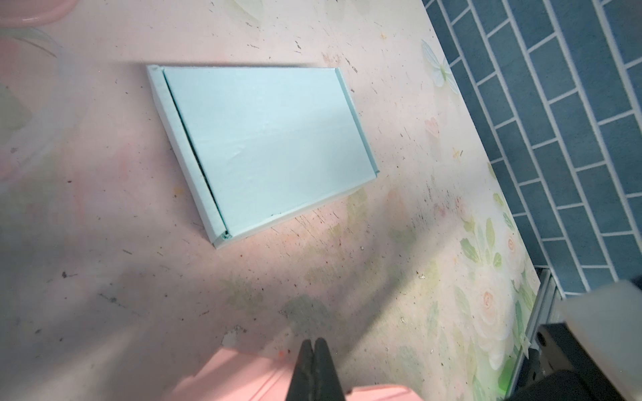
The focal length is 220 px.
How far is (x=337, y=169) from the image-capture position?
18.7 centimetres

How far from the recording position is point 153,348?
0.459 ft

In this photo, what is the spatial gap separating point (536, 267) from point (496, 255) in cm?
23.3

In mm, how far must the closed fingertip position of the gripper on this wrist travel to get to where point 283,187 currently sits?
98

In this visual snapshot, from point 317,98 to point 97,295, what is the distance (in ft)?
0.651

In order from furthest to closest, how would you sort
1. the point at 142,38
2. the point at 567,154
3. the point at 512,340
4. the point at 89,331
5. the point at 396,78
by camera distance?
the point at 567,154, the point at 512,340, the point at 396,78, the point at 142,38, the point at 89,331

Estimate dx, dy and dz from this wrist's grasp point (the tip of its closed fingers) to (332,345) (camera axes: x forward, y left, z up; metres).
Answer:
(0.108, -0.019, -0.055)

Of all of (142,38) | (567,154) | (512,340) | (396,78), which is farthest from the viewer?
(567,154)

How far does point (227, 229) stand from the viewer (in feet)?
0.445

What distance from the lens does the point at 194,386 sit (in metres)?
0.147

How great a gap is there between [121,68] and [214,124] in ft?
0.285

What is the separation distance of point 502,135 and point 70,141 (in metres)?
0.657

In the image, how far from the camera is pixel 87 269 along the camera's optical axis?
13.2 cm

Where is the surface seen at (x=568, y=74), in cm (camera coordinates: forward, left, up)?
(38.2, -43.3, 23.0)

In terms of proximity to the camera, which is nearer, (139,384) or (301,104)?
(139,384)

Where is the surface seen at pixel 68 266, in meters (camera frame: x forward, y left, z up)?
(0.128, 0.140, -0.025)

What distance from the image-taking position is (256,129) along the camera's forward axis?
0.514 ft

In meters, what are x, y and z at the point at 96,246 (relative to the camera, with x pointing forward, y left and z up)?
(0.135, 0.130, -0.015)

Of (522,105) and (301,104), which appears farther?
(522,105)

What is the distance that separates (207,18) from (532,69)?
543 mm

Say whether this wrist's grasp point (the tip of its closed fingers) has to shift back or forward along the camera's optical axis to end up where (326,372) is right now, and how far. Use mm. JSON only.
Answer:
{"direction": "back", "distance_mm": 21}

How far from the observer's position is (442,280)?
30.2 centimetres

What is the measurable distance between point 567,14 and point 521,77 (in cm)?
8.5

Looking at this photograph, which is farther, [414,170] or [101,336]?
[414,170]

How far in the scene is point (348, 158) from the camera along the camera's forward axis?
19.7cm

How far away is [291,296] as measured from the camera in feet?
0.628

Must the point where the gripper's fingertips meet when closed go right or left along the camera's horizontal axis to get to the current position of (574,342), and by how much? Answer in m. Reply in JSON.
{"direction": "right", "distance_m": 0.146}
